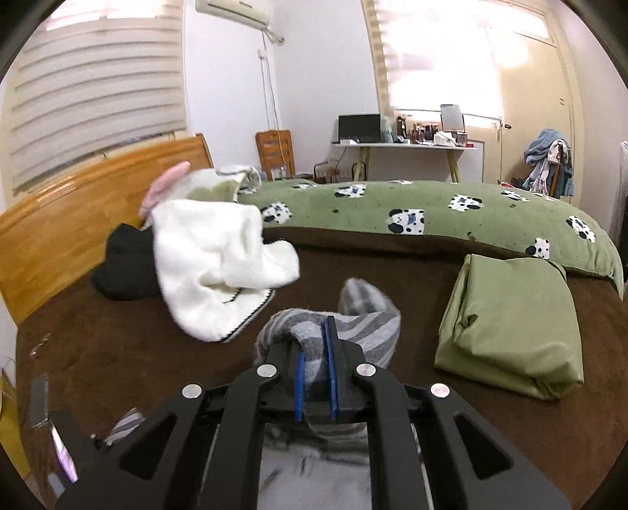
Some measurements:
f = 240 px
Which has the larger depth value, pixel column 219, row 240 or pixel column 374, row 403? pixel column 219, row 240
Which is farther from the spot the photo was taken from, pixel column 327, row 135 or pixel column 445, row 267? pixel column 327, row 135
Estimate how far from the lens pixel column 233, row 274 is. Report lengths in cm. A rough figure will do. 51
Less than 390 cm between the lens and pixel column 459, row 170? Reply YES or NO. YES.
Can you tell how far pixel column 320, row 303 is from the camera in cm? A rough figure will do. 48
how far is pixel column 374, row 403 from pixel column 320, row 303 in real life
Report lengths in cm. A rough figure will do. 42
So how far is pixel column 219, row 240 from pixel column 459, row 170 in cm? A rough figure will do. 189
